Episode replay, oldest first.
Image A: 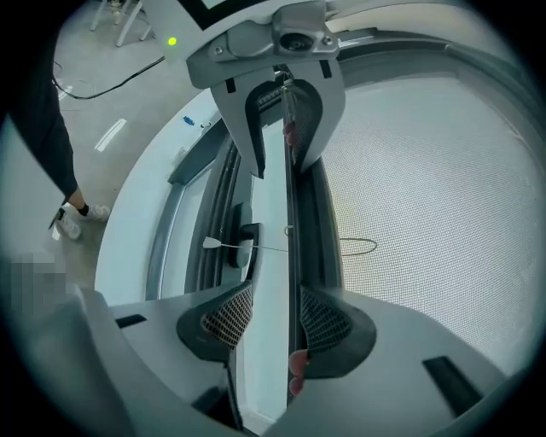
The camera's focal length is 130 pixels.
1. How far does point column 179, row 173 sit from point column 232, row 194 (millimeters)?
about 655 mm
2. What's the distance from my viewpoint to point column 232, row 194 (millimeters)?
about 245 mm
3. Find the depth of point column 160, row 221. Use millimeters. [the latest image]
about 612 mm
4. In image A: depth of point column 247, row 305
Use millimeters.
about 95 mm
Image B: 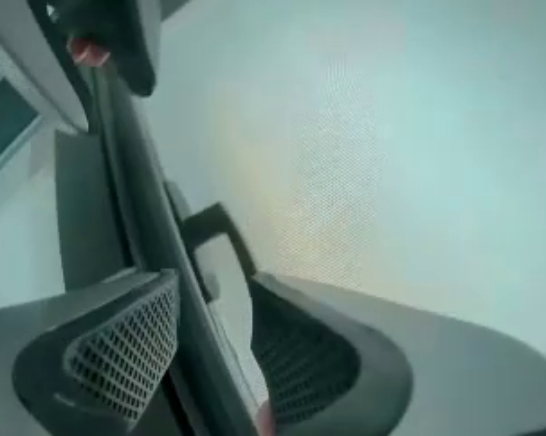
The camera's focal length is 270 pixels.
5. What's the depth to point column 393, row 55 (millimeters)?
about 241 mm
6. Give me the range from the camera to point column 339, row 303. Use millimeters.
about 85 mm
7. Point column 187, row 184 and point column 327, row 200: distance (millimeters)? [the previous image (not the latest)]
about 895 mm
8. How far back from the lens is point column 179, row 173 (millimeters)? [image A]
about 632 mm
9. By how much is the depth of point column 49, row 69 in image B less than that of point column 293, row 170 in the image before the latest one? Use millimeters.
67 mm
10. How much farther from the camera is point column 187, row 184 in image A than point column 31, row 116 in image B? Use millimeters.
323 mm
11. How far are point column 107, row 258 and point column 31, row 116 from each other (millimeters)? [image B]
about 487 mm
